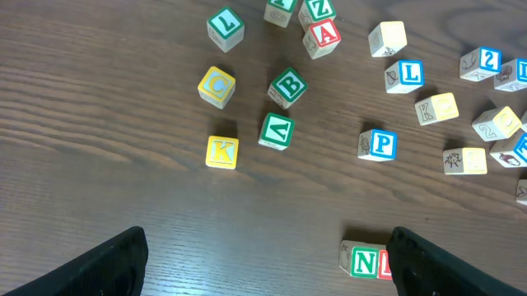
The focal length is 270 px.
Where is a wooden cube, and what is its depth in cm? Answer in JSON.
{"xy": [387, 38], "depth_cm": 31.0}
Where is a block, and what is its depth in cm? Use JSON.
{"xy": [480, 64], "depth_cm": 32.3}
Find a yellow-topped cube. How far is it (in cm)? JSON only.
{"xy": [222, 147], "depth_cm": 26.9}
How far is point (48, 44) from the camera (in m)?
0.29
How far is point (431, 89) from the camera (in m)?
0.34
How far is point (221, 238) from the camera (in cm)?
28.7
